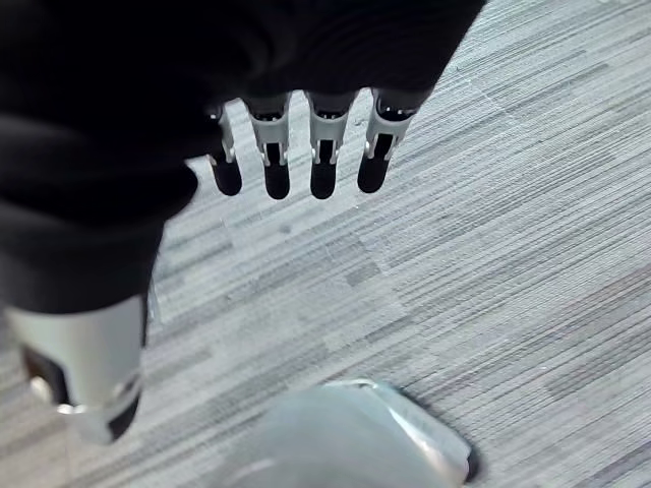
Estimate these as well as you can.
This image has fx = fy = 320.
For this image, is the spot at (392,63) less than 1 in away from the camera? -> no
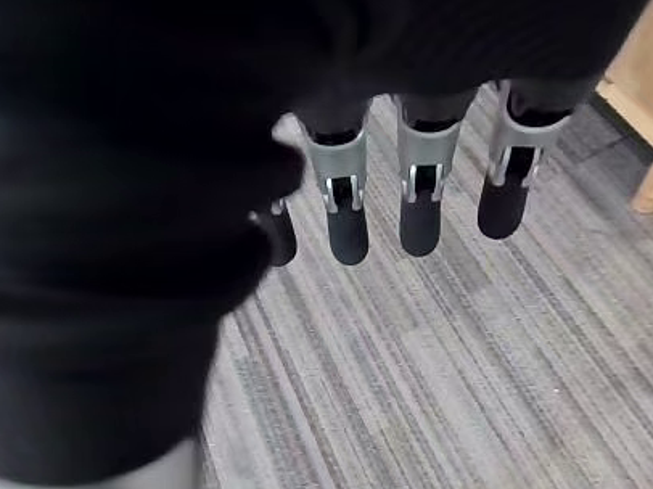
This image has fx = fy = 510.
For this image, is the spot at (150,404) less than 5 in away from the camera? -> yes
